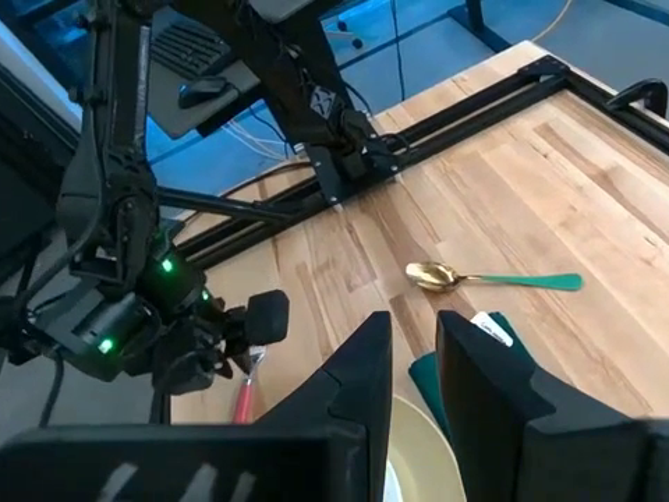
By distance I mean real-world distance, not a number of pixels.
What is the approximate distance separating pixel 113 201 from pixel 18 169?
0.954 feet

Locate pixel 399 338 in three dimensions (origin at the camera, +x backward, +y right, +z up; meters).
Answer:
(-0.539, 0.079, -0.104)

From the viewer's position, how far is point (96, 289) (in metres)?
0.391

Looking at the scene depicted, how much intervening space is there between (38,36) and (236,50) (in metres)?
3.452

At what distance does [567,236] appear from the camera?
535 millimetres

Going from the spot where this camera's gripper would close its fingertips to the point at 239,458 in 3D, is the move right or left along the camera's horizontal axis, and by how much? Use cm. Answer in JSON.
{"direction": "left", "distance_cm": 2.8}

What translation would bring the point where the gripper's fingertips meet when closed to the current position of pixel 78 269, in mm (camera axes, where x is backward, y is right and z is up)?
(-286, -230, 3)

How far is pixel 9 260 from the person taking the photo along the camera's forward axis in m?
2.855

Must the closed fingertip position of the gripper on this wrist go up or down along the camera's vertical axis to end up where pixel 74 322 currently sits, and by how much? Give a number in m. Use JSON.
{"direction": "down", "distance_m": 0.038}

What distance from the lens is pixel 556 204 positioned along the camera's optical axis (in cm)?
57.2

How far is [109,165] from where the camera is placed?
15.20 inches

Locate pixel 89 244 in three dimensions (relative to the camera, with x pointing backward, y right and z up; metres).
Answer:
(-0.381, -0.194, 0.005)

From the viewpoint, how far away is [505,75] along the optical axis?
0.781 m

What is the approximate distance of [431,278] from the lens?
0.555m

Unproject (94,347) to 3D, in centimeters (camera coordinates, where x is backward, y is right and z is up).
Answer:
(-38.1, -19.2, -7.8)

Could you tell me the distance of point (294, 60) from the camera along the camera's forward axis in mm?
586

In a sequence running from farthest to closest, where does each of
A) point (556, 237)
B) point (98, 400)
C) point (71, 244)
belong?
1. point (98, 400)
2. point (556, 237)
3. point (71, 244)

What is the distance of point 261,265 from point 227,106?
1.599ft

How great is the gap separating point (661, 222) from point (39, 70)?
142.18 inches

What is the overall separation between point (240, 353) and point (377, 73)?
2684 millimetres

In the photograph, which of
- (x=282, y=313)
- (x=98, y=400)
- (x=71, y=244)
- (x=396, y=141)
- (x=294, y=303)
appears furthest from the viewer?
(x=98, y=400)

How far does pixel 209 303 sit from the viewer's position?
47.8 cm

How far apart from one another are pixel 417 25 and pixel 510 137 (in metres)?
2.783

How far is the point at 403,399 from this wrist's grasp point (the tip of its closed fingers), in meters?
0.374

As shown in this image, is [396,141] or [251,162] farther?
[251,162]

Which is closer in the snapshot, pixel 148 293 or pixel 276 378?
pixel 148 293

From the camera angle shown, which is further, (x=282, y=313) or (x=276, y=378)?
(x=276, y=378)
